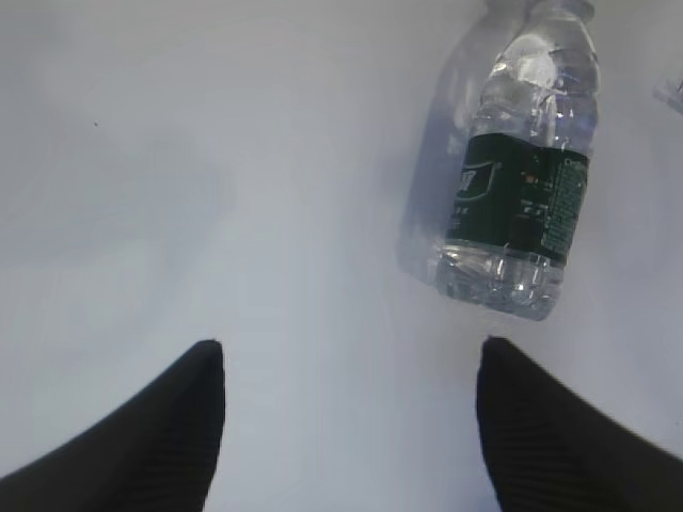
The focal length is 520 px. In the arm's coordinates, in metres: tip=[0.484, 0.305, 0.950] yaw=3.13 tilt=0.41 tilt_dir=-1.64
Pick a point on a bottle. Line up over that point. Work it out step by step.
Bottle: pixel (520, 192)
Spot straight below the gripper: (338, 306)
Offset right in the picture ≈ 0.083 m
Offset up in the picture ≈ 0.059 m
Picture right, in the arm's axes = (cos(yaw), sin(yaw)) = (cos(3.13), sin(3.13)) = (-1.000, 0.012)
Picture up, in the arm's axes = (-sin(yaw), cos(yaw)) = (-0.012, -1.000)
Move = offset right × picture right + offset up × picture up = 0.083 × (-1.000, 0.012) + 0.059 × (-0.012, -1.000) = (-0.084, -0.058) m
Goal = tip + move = (0.484, 0.305) + (-0.084, -0.058) = (0.400, 0.247) m
Distance to move = √((-0.084)² + (-0.058)²) = 0.102 m
Lined up before moving (within 0.02 m)? 0.102 ≥ 0.02, so no
